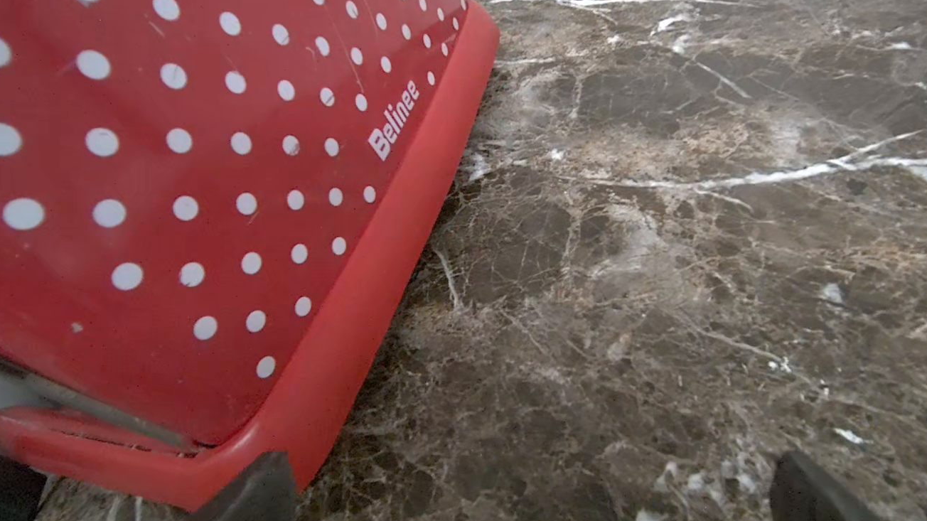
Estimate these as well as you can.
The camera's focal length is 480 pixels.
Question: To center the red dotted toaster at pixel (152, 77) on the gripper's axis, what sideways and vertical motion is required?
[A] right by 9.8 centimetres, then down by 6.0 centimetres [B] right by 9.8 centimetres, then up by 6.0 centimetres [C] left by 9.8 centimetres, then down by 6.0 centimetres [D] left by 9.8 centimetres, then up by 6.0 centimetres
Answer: D

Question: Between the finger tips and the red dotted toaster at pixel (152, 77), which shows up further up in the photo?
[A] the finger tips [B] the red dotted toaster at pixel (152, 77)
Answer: B

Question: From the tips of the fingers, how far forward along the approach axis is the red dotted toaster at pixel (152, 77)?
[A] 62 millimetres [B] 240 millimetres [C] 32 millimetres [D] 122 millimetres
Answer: A

